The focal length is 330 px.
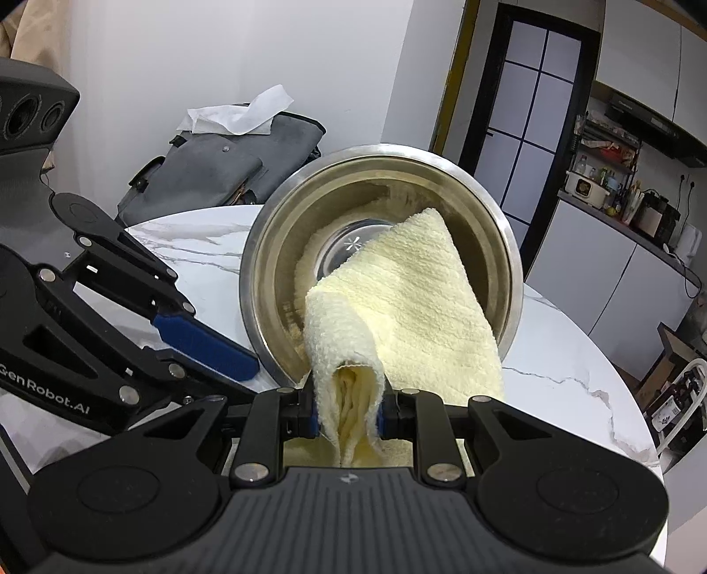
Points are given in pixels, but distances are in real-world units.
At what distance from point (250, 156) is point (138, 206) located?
276 mm

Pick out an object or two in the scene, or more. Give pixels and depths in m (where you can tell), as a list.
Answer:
- white marble-patterned table (570, 353): 0.277 m
- pale yellow cloth (398, 309)
- stainless steel bowl (324, 213): 0.149 m
- grey bag (221, 177): 0.539 m

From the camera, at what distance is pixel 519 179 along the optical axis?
2.005 m

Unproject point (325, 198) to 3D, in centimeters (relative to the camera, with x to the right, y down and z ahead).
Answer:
(-1.1, -4.6, 14.5)

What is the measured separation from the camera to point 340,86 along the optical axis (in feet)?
1.878

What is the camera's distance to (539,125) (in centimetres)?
175.9

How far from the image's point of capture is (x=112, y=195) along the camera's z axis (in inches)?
26.32

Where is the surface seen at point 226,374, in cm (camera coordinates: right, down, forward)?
(-6.5, 3.9, 15.9)

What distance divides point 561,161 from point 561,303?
1.006m

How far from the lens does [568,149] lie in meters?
1.666

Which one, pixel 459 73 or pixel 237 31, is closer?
pixel 237 31

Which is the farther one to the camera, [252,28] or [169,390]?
[252,28]

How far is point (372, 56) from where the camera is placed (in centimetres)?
51.0

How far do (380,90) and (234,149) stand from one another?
30.3cm

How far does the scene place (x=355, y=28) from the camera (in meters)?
0.495

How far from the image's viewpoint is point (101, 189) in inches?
25.00

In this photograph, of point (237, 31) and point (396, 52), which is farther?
point (237, 31)

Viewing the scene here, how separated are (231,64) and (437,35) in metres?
0.524
